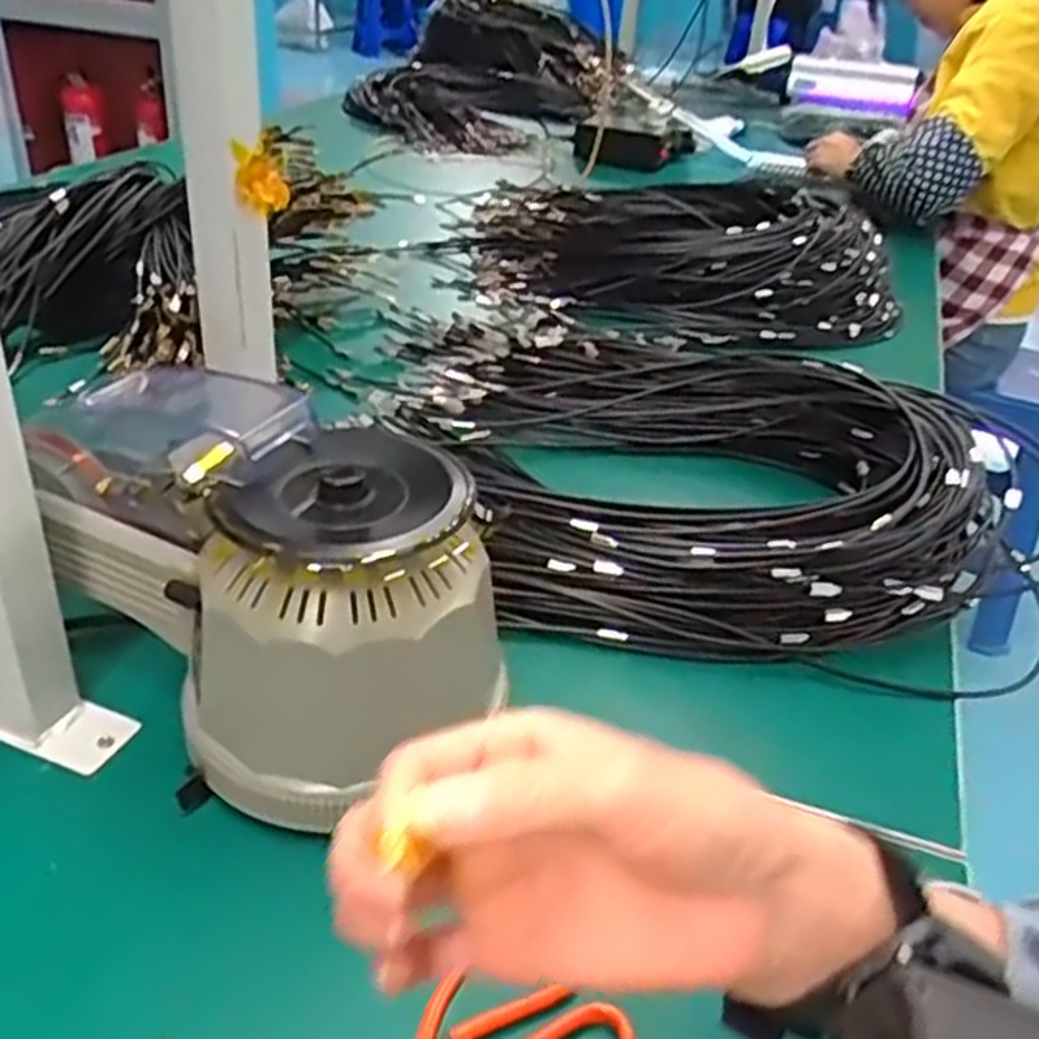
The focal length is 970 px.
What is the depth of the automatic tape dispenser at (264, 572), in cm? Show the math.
Opposite edges: (46, 407), (331, 830)
Physical span ≈ 25.6 cm
Apparent span = sqrt((331 - 46)^2 + (830 - 407)^2) = 510 px
Distance = focal length * physical span / apparent span = 970 * 25.6 / 510 = 48.7 cm
